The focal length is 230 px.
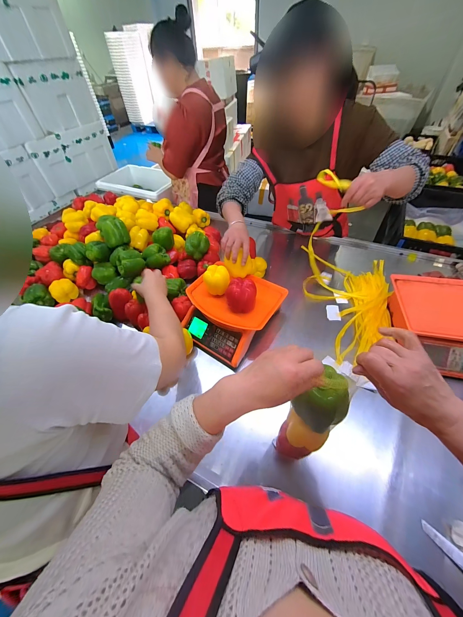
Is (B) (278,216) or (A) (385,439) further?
(B) (278,216)

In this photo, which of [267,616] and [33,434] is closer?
[267,616]

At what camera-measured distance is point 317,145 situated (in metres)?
0.81

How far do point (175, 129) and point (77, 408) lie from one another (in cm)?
129.0

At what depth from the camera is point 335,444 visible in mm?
611

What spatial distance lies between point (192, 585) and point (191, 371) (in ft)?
2.29

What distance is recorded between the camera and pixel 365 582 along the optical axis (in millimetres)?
210

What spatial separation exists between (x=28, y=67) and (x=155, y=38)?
2.710 feet

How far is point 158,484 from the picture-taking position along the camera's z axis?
304 millimetres

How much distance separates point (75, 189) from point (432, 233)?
7.882 ft

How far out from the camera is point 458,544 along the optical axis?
456mm

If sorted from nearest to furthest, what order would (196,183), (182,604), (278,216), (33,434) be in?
(182,604) < (33,434) < (278,216) < (196,183)

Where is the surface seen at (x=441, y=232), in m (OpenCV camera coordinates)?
(1.168, -0.422, 1.286)

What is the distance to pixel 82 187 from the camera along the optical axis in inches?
70.80

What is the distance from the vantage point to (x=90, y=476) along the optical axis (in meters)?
0.37

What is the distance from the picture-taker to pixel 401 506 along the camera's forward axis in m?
0.51

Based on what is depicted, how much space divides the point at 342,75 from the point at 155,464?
1.03m

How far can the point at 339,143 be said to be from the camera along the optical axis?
784 mm

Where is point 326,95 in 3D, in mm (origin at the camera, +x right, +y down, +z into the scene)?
(286, -643, 699)

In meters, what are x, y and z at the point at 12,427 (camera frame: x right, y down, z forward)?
(-0.224, 0.122, 0.237)

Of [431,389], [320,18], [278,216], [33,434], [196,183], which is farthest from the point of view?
[196,183]

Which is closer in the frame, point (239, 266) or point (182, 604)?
point (182, 604)

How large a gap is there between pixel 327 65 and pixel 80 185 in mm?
1845
